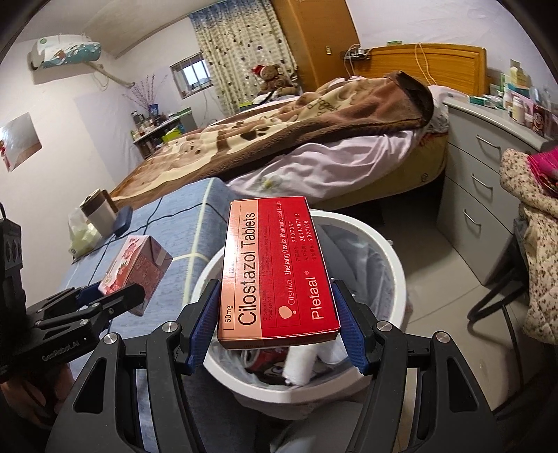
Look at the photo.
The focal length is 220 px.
Q: Would the gripper, opening to 10 cm, be too small for the red Cilostazol tablet box at x=277, y=272? Reply YES or NO.
A: NO
Q: With the red Cilostazol tablet box at x=277, y=272 as the reference, is the carton at x=136, y=272 to its left or right in the image?
A: Left
